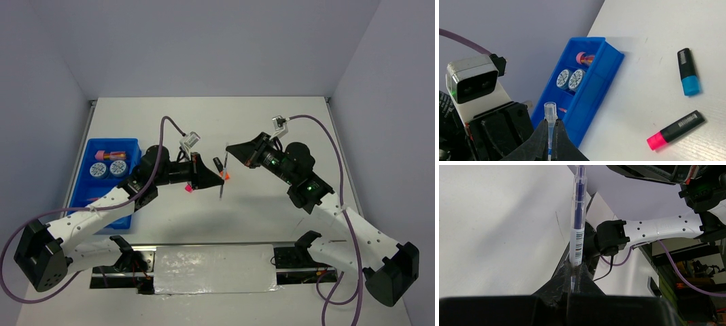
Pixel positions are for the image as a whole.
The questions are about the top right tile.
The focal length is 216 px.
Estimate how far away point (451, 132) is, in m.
0.272
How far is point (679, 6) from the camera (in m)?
0.500
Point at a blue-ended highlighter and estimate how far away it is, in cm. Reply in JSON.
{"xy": [689, 71], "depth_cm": 40.2}
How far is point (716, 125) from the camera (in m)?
0.343
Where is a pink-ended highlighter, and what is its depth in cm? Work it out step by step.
Position in the image: (674, 130)
Endpoints: (649, 146), (702, 115)
Apparent size = √((702 − 649)² + (146 − 115)²) = 61 px
Physical size ≈ 10.4 cm
Distance from the camera = focal length × physical size / apparent size = 216 × 10.4 / 61 = 36.8 cm
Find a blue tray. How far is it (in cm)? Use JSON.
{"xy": [599, 85], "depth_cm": 57.8}
